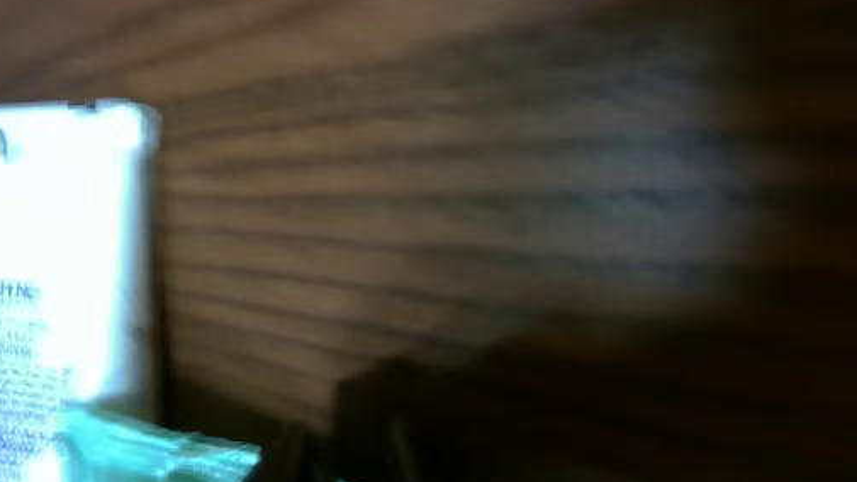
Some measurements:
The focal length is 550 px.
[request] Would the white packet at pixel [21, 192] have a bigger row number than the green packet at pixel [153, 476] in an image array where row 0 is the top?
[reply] No.
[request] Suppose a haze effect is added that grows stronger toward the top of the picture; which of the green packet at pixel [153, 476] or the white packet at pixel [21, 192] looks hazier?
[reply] The white packet.
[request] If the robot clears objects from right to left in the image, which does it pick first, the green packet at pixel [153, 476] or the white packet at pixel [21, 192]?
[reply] The green packet.
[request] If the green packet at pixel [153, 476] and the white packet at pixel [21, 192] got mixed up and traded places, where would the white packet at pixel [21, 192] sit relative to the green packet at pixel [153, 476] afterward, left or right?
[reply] Right.
